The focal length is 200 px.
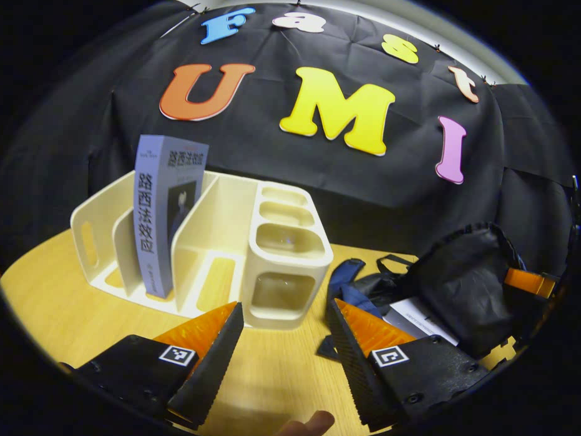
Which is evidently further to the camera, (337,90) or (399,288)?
(337,90)

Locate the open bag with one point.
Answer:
(455, 288)

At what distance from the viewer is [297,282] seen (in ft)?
0.71

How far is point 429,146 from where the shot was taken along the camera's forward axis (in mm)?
526

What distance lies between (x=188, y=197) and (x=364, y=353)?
31.5cm

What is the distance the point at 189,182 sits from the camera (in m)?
0.28

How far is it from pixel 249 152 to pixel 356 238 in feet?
1.53

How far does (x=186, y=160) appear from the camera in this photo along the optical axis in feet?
0.80

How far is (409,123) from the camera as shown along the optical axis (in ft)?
1.74

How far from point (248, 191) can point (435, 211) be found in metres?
0.67

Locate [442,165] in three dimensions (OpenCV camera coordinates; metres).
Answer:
(0.535, -0.214, 0.523)

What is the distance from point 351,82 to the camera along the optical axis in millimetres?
488

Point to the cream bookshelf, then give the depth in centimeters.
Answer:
(218, 245), 39.7 centimeters

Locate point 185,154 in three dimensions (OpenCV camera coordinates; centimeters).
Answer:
(-14.6, -10.1, 23.4)

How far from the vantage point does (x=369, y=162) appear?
0.57 meters

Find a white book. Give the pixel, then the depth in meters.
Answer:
[420, 315], 0.249 meters

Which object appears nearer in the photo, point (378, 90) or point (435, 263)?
point (435, 263)

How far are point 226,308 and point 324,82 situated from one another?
69.6 centimetres

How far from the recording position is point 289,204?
0.31 meters

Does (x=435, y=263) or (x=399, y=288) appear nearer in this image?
(x=435, y=263)
